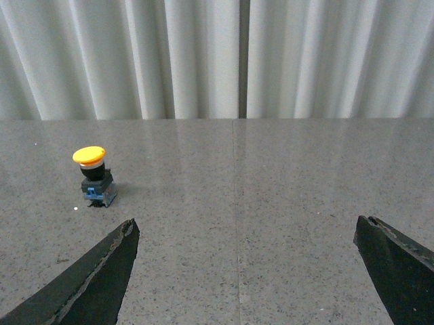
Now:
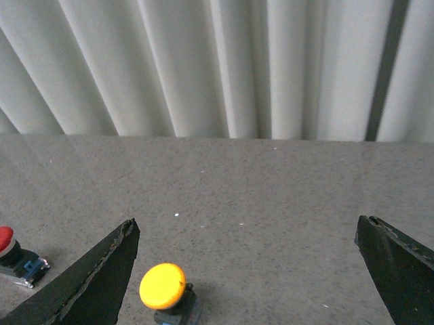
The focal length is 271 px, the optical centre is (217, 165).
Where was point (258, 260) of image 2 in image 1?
[161, 170]
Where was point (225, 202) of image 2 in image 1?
[138, 148]
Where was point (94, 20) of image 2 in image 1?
[26, 14]
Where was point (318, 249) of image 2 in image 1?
[201, 162]
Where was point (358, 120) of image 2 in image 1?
[232, 100]
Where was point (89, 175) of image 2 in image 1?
[13, 143]
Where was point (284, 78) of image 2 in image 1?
[180, 69]
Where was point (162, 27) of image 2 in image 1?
[87, 25]
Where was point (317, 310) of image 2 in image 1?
[198, 185]
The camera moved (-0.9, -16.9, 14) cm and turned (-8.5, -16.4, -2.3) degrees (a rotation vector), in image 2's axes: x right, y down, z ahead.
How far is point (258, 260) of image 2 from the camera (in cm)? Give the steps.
Match in image 1: (161, 170)
Lens distortion: small
With the camera's turn undone = (161, 170) rotated by (8.5, 16.4, 2.3) degrees = (240, 129)
Disparity in y = 129 - 260 = -131 px
Pixels from centre = 129 - 165 = -36 px
Depth = (focal length · move down - pixels from centre · move ahead) / disparity = (271 · (-16.9) - (-36) · 14) / (-131) = (-4579.9 - (-504)) / (-131) = -4075.9 / (-131) = 31.1 cm
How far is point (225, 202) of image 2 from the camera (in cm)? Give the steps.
Match in image 1: (138, 148)
Lens distortion: small
With the camera's turn undone = (138, 148) rotated by (8.5, 16.4, 2.3) degrees = (219, 107)
Disparity in y = 107 - 202 = -95 px
Pixels from centre = 107 - 165 = -58 px
Depth = (focal length · move down - pixels from centre · move ahead) / disparity = (271 · (-16.9) - (-58) · 14) / (-95) = (-4579.9 - (-812)) / (-95) = -3767.9 / (-95) = 39.7 cm
